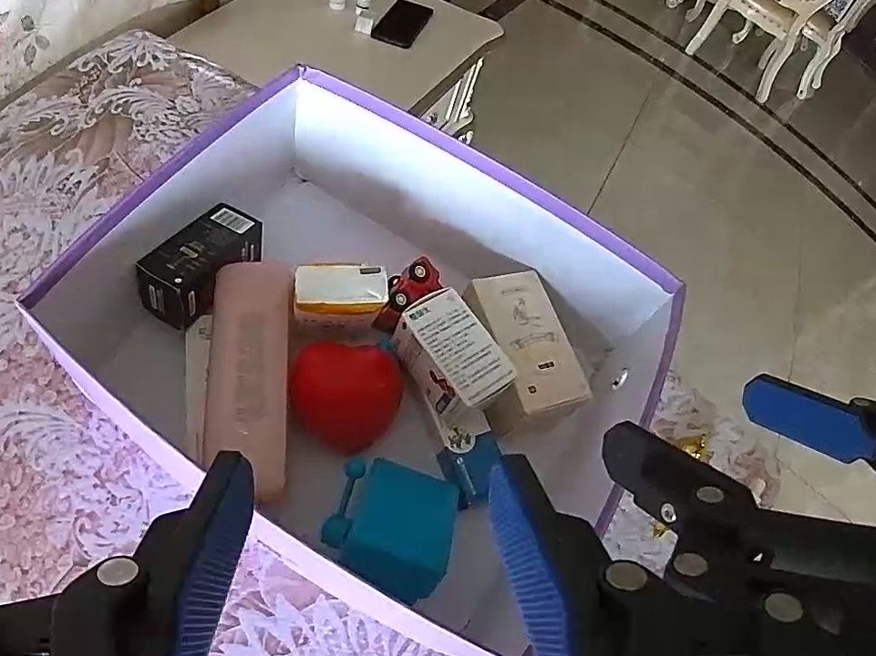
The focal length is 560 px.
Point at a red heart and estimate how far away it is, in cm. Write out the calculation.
Position in the image: (344, 387)
Endpoints: (290, 392), (399, 403)
Apparent size = sqrt((399 - 290)**2 + (403 - 392)**2) = 110 px
Real size ~ 6.6 cm
Depth = focal length * real size / apparent size = 560 * 6.6 / 110 = 33.6 cm
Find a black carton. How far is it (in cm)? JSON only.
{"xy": [177, 276], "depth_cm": 32.0}
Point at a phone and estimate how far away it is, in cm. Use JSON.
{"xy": [400, 25], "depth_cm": 96.1}
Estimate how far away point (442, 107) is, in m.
1.055
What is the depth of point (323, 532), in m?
0.289
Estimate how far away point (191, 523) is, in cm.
8.9
